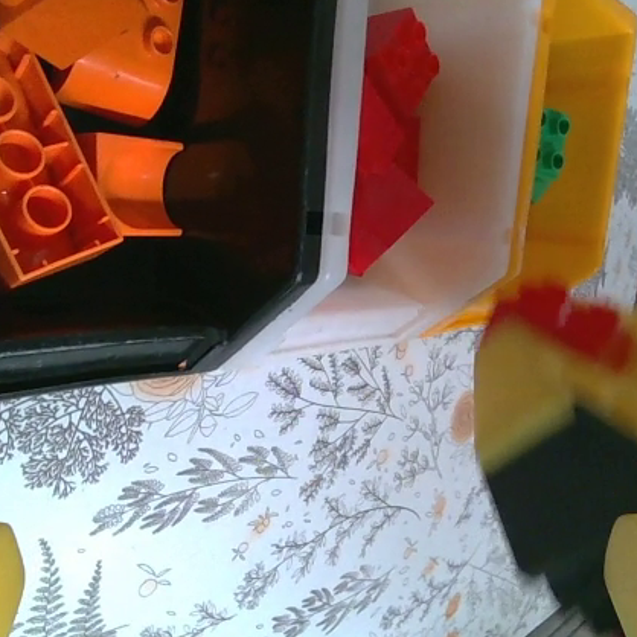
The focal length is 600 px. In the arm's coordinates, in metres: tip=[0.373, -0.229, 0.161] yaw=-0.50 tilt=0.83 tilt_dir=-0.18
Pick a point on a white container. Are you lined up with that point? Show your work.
White container: pixel (477, 8)
Going straight down, the gripper lands at: (34, 397)
Gap right in the picture: about 0.189 m
Gap up in the picture: about 0.132 m
Picture right, in the arm's axes = (cos(yaw), sin(yaw)) = (cos(-0.50), sin(-0.50)) = (0.878, -0.479)
Picture up, in the arm's axes = (-sin(yaw), cos(yaw)) = (0.479, 0.878)
Move = gap right * picture right + gap up * picture up = 0.189 * (0.878, -0.479) + 0.132 * (0.479, 0.878) = (0.229, 0.025) m
Target = tip + move = (0.373, -0.229) + (0.229, 0.025) = (0.602, -0.204) m
Distance to move = sqrt(0.229^2 + 0.025^2) = 0.230 m
Lined up (within 0.02 m)? 0.230 >= 0.02, so no
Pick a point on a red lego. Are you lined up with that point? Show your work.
Red lego: pixel (400, 61)
Going straight down, the gripper lands at: (34, 397)
Gap right in the picture: about 0.154 m
Gap up in the picture: about 0.108 m
Picture right, in the arm's axes = (cos(yaw), sin(yaw)) = (cos(-0.50), sin(-0.50)) = (0.878, -0.479)
Picture up, in the arm's axes = (-sin(yaw), cos(yaw)) = (0.479, 0.878)
Move = gap right * picture right + gap up * picture up = 0.154 * (0.878, -0.479) + 0.108 * (0.479, 0.878) = (0.187, 0.021) m
Target = tip + move = (0.373, -0.229) + (0.187, 0.021) = (0.560, -0.208) m
Distance to move = sqrt(0.187^2 + 0.021^2) = 0.188 m
Lined up (within 0.02 m)? 0.188 >= 0.02, so no
